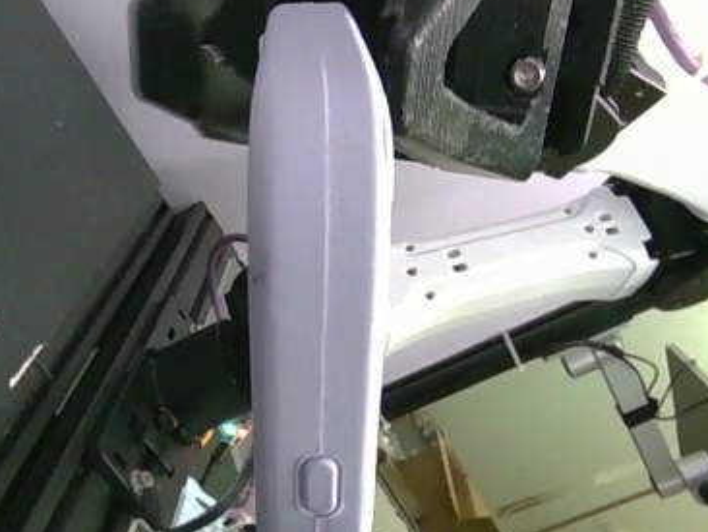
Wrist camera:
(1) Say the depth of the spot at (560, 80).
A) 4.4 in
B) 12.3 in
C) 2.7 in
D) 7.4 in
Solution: D)
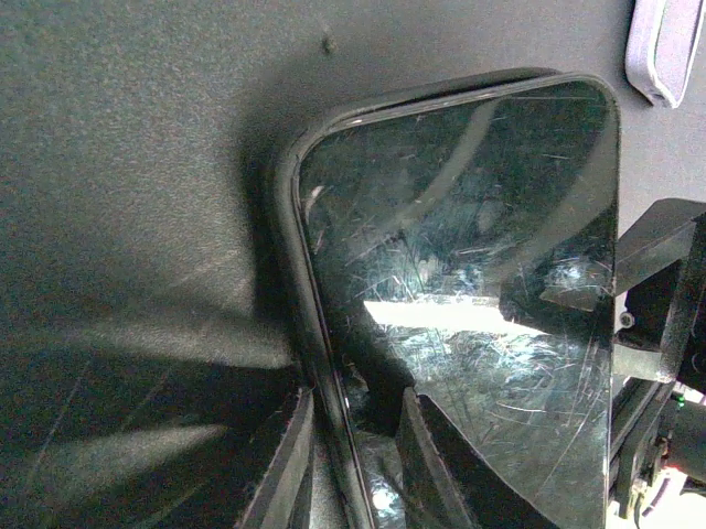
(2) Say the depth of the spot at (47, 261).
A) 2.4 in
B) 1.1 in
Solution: A)
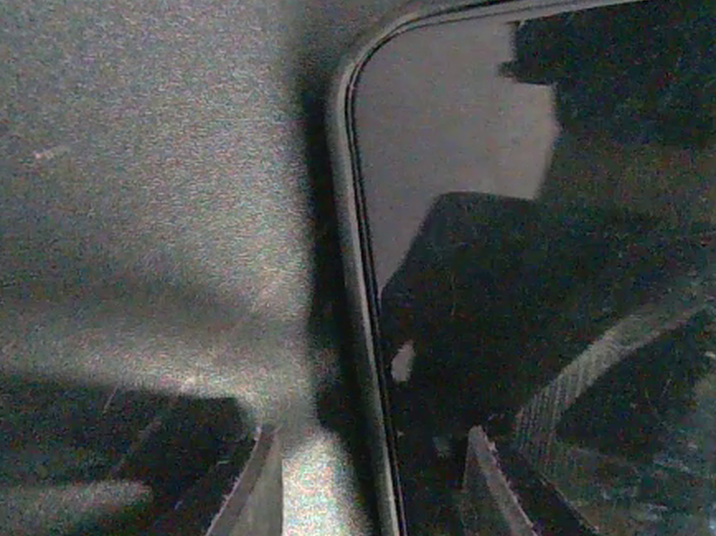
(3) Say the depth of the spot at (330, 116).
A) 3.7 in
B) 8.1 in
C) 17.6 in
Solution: A)
